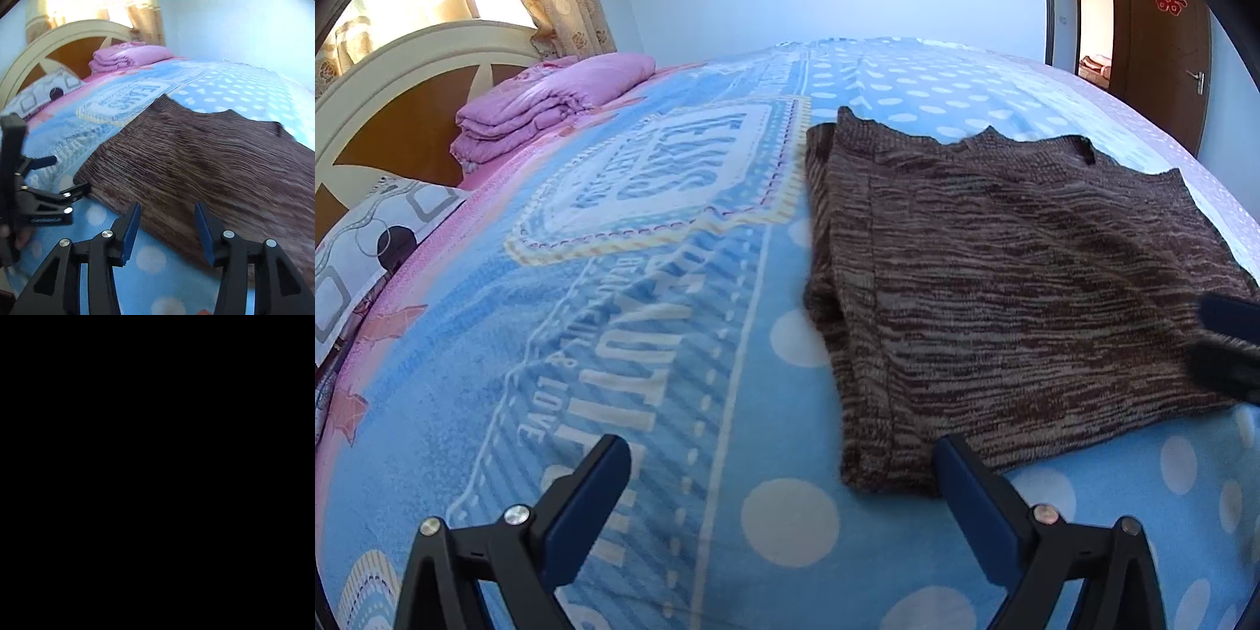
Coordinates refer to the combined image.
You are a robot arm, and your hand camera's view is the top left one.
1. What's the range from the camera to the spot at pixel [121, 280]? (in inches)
4.1 inches
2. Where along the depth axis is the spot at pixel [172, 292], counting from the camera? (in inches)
3.5 inches
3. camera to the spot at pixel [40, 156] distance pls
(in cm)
27.0 centimetres
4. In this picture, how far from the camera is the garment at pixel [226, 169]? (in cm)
17.5 centimetres
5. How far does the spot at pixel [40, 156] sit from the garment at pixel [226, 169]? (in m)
0.376 metres
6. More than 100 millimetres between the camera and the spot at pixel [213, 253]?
nope
